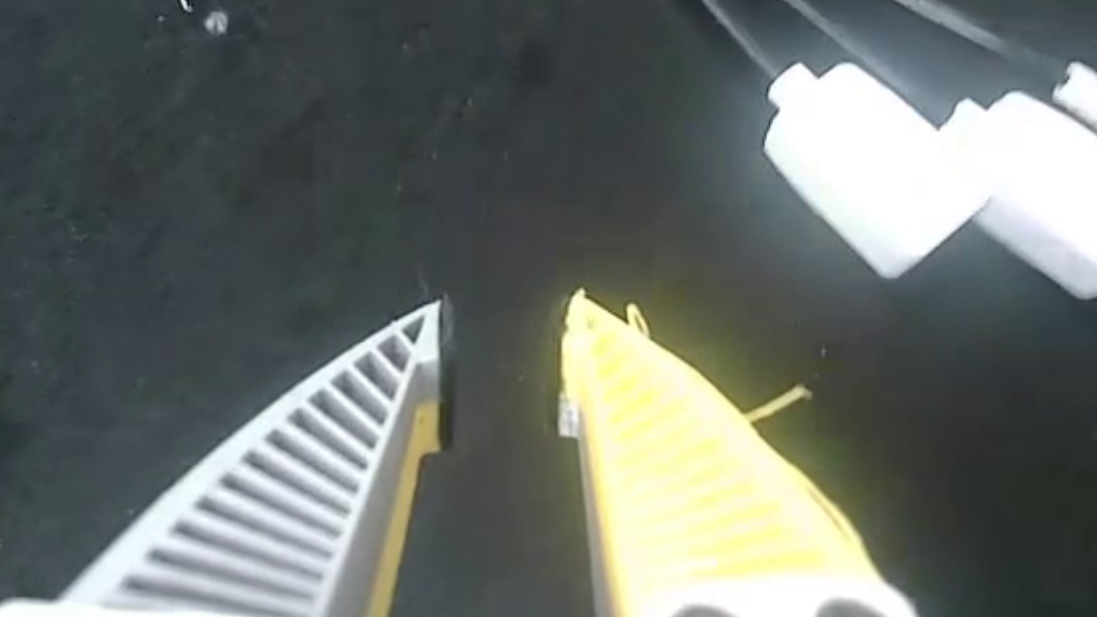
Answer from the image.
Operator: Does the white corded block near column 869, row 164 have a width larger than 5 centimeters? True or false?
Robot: false
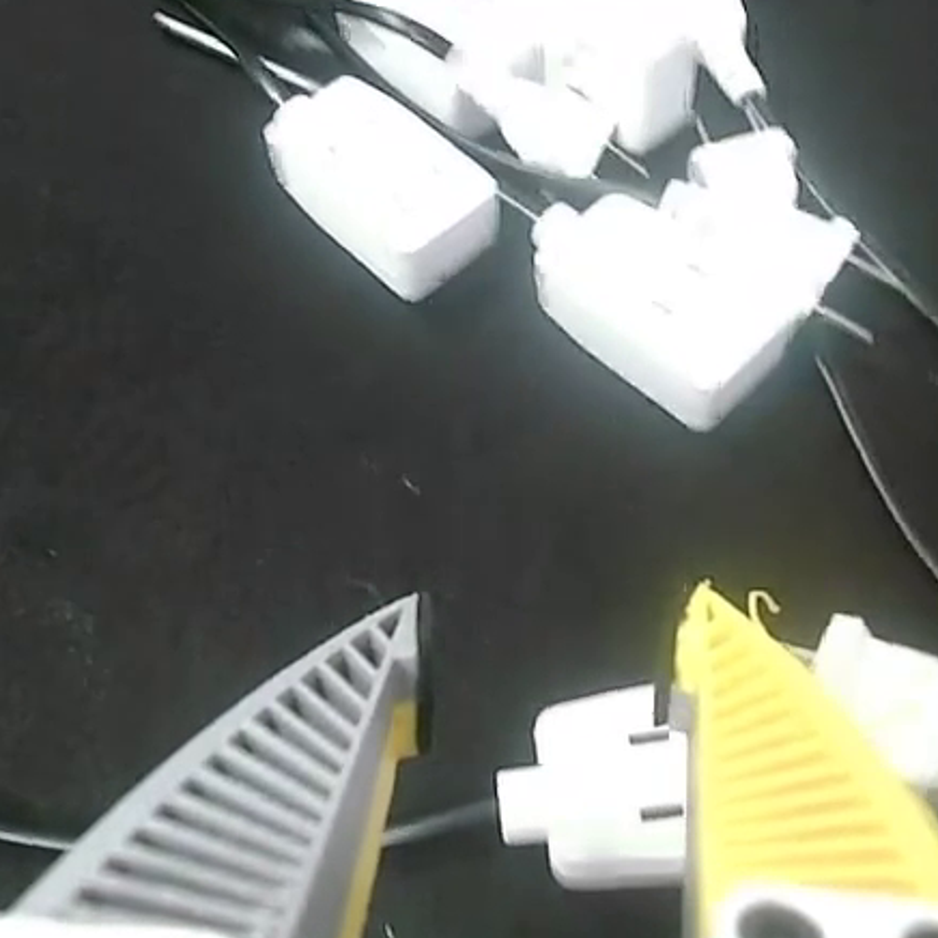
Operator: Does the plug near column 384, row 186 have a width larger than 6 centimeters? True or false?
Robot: false
